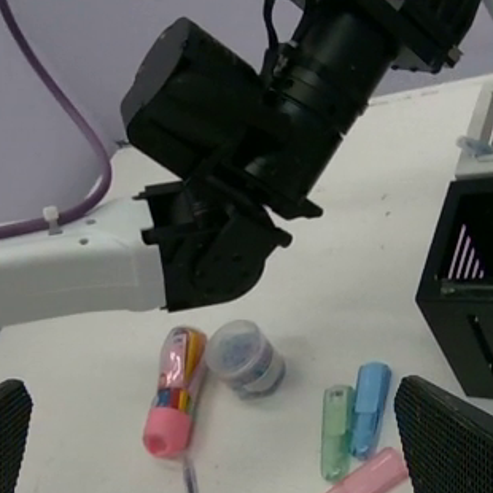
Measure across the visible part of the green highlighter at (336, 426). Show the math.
Real size ≈ 8.2 cm
Opposite edges: (334, 481), (339, 386)
Size in pixels = √((339 - 334)² + (481 - 386)²) = 95 px
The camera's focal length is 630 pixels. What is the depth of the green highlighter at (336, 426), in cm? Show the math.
Depth = focal length · real size / size in pixels = 630 · 8.2 / 95 = 54.4 cm
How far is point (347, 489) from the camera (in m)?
0.48
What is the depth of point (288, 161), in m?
0.35
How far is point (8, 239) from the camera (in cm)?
36.6
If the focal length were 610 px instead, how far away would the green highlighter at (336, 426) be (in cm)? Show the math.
Depth = focal length · real size / size in pixels = 610 · 8.2 / 95 = 52.7 cm
